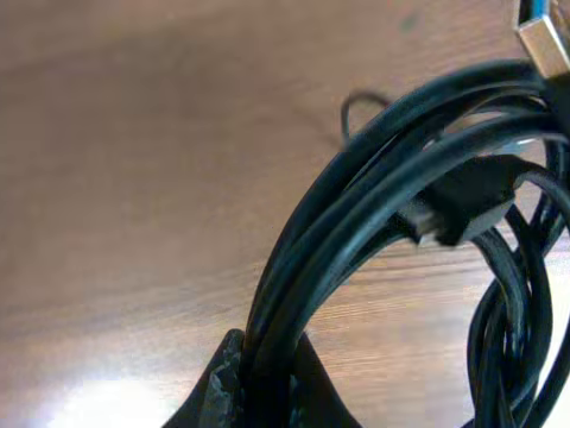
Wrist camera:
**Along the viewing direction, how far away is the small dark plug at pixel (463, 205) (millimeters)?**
85 millimeters.

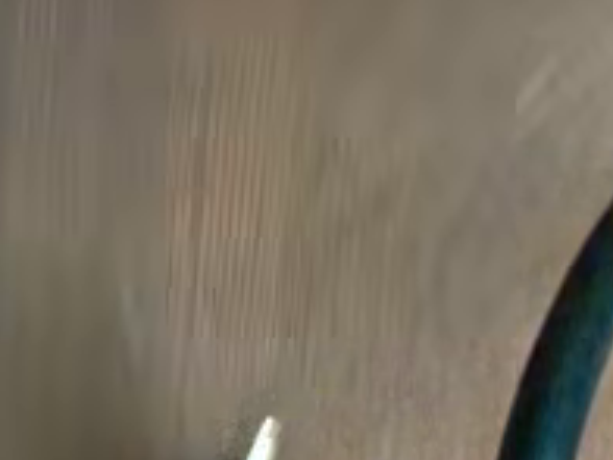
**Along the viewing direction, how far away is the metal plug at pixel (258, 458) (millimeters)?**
260 millimeters.

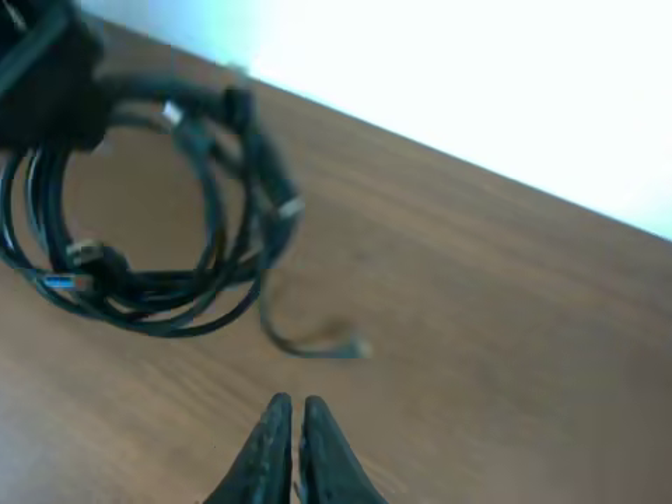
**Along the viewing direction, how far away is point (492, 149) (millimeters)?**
580 millimeters.

